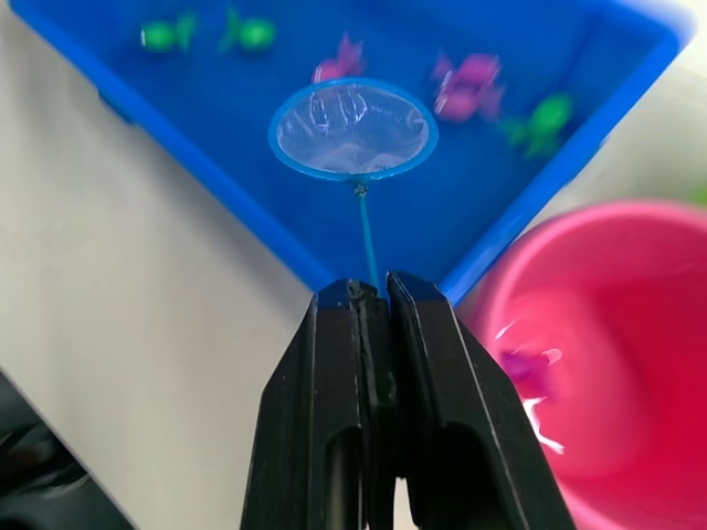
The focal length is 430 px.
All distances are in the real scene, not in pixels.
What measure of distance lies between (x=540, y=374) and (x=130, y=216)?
0.266 m

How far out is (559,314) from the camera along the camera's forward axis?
0.215m

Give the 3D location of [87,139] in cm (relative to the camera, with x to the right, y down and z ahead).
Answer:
(-19.3, -8.9, 31.2)

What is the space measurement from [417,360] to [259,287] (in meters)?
0.202

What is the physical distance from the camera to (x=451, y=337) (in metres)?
0.066

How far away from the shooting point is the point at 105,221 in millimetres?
289

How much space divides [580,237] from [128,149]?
0.289 meters

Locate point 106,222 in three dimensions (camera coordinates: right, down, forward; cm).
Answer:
(-16.6, -2.6, 28.9)

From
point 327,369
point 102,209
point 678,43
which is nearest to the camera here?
point 327,369

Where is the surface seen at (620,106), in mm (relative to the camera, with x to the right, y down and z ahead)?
(117, -68, 188)

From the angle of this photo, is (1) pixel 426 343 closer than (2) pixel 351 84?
Yes

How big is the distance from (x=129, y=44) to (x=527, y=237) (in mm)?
294

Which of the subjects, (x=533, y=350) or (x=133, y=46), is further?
(x=133, y=46)

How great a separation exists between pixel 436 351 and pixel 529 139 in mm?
220

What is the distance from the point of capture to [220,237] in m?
0.270

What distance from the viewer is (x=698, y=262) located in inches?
6.55

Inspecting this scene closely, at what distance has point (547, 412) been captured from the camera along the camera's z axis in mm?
204

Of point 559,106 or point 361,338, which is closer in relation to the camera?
point 361,338

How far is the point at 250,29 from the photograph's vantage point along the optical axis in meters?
0.295

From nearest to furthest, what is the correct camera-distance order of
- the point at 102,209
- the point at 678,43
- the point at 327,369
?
the point at 327,369 < the point at 678,43 < the point at 102,209

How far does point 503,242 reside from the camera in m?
0.172

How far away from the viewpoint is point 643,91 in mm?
190

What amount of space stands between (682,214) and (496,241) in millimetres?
67
